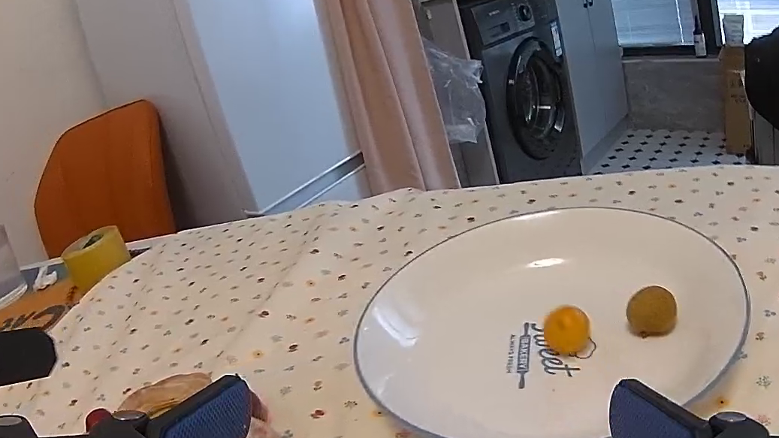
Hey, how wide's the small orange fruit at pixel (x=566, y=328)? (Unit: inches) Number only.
1.0

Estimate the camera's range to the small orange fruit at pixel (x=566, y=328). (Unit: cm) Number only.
28.8

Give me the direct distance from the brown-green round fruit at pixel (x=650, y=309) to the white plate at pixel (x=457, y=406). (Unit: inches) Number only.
4.4

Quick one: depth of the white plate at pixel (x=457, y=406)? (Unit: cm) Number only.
27.7

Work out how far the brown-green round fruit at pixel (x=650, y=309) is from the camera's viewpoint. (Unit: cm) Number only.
27.8

